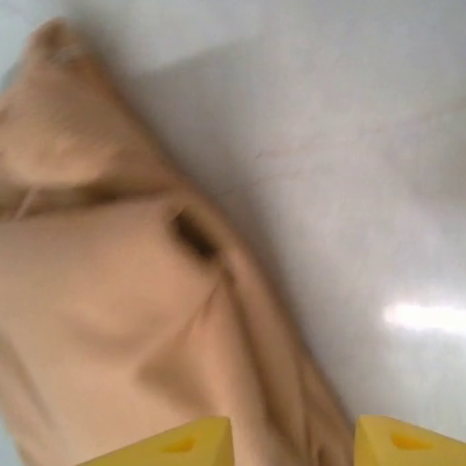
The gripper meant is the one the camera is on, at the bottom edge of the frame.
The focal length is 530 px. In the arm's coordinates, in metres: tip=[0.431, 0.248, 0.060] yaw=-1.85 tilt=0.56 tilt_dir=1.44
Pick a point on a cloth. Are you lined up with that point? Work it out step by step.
Cloth: at (117, 316)
Spot straight below the gripper: (399, 296)
Offset right in the picture: about -0.068 m
Offset up in the picture: about -0.013 m
Picture right, in the arm's axes = (cos(yaw), sin(yaw)) = (cos(-1.85), sin(-1.85)) = (-0.276, -0.961)
Picture up, in the arm's axes = (-sin(yaw), cos(yaw)) = (0.961, -0.276)
Move = offset right * picture right + offset up * picture up = -0.068 * (-0.276, -0.961) + (-0.013) * (0.961, -0.276) = (0.006, 0.069) m
Goal = tip + move = (0.431, 0.248) + (0.006, 0.069) = (0.437, 0.317) m
Distance to move = sqrt(0.006^2 + 0.069^2) = 0.069 m
Lined up (within 0.02 m)? 0.069 >= 0.02, so no
